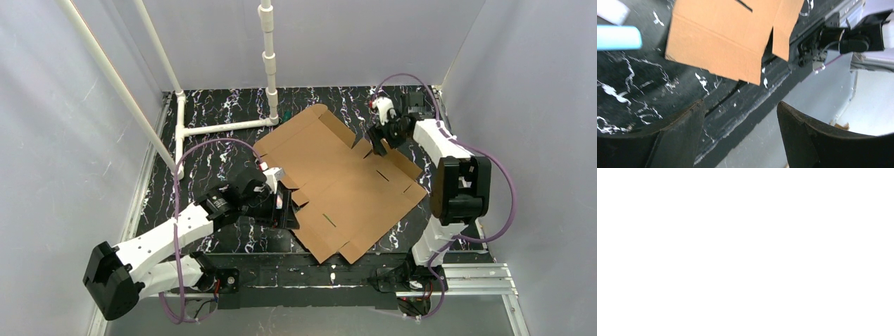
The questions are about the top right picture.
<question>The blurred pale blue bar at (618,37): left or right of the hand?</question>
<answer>left</answer>
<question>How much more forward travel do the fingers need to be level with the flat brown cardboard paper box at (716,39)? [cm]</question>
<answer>12.7</answer>
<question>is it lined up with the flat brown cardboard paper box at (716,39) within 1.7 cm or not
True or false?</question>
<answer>false</answer>
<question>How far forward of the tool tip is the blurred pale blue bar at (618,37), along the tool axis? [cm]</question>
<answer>5.4</answer>
